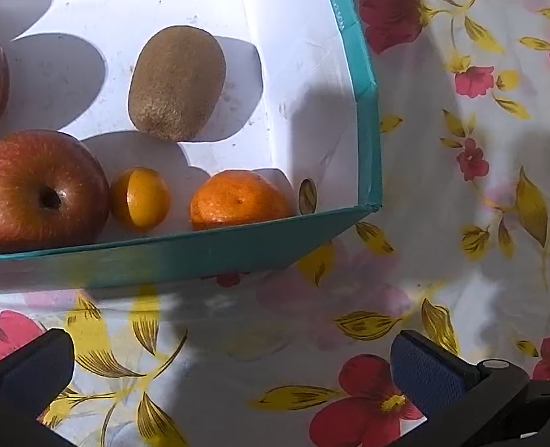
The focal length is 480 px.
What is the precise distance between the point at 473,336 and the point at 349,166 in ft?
0.54

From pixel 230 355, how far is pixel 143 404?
0.169 feet

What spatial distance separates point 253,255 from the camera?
8.16 inches

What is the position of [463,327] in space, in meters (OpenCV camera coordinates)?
(0.118, 0.064, 0.282)

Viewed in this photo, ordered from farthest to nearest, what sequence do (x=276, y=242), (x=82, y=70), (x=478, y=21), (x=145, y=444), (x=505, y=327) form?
(x=478, y=21)
(x=505, y=327)
(x=82, y=70)
(x=145, y=444)
(x=276, y=242)

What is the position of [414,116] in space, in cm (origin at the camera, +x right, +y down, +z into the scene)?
(9.2, -6.9, 30.6)

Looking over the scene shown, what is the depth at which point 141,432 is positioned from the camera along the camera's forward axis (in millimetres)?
223

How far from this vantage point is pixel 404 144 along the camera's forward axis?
0.980ft

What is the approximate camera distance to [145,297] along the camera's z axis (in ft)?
0.79

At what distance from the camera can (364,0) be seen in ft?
1.05

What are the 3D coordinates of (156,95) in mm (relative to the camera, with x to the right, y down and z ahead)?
(-57, -63, 229)

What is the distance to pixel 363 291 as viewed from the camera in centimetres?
27.0

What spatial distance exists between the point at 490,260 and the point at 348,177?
16.4 centimetres

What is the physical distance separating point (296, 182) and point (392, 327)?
10.1 cm

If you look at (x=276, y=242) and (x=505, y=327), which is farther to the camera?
(x=505, y=327)

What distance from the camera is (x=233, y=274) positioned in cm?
25.4

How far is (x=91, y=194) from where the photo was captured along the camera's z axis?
0.20 metres

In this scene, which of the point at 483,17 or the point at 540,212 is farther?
the point at 483,17

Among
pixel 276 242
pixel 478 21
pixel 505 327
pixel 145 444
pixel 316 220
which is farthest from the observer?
pixel 478 21

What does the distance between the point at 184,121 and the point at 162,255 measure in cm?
9.0

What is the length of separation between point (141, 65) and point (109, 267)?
0.390ft

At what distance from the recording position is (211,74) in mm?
242

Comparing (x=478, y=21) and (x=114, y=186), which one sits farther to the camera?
(x=478, y=21)
